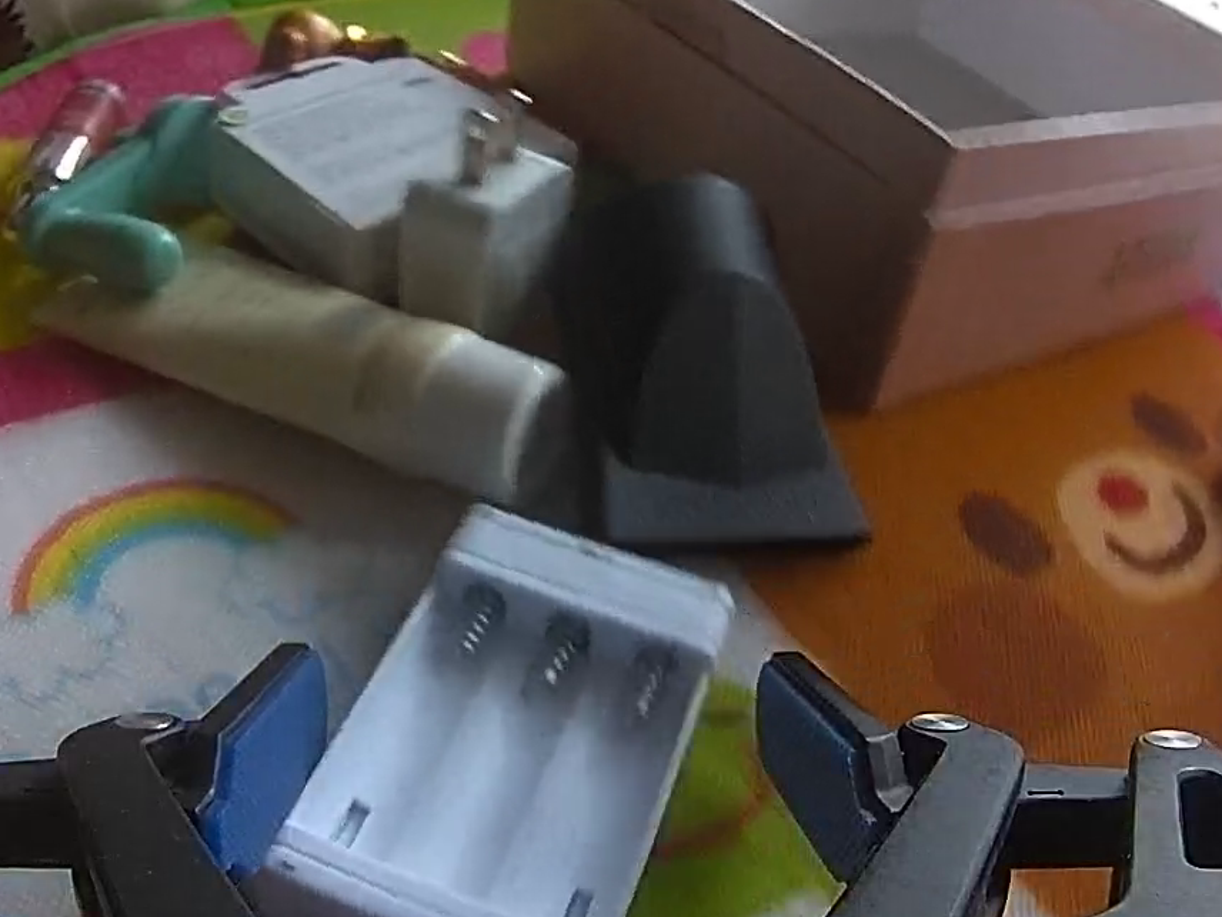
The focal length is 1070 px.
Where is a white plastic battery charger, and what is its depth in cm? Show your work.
Location: (518, 742)
Edge pixels: (355, 701), (662, 819)
Apparent span = √((662 - 355)² + (819 - 701)²) = 329 px
True span ≈ 4.8 cm
Distance from the camera = focal length × true span / apparent span = 1070 × 4.8 / 329 = 15.6 cm
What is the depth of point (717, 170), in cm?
26.1
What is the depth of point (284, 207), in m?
0.236
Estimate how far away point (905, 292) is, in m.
0.210
